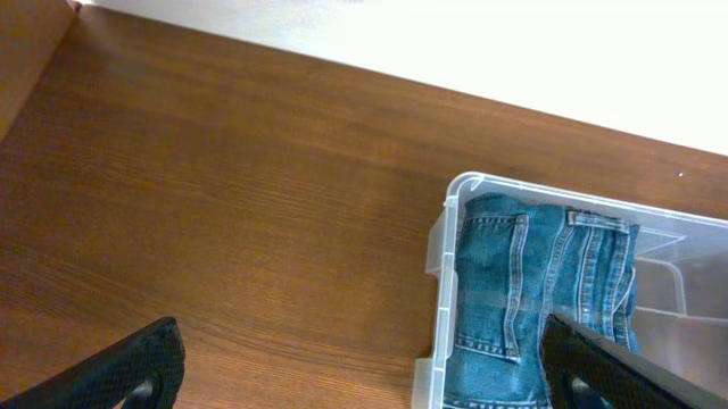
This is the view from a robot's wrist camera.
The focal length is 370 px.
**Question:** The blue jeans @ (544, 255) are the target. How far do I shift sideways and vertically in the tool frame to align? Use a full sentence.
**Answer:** It's 18.2 cm to the right and 13.8 cm down in the gripper's frame.

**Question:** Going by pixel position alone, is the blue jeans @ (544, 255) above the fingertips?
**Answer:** Yes.

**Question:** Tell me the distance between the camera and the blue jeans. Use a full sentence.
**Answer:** The camera is separated from the blue jeans by 37.4 cm.

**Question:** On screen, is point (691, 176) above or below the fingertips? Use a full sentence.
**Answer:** In the photo, point (691, 176) is above the fingertips.

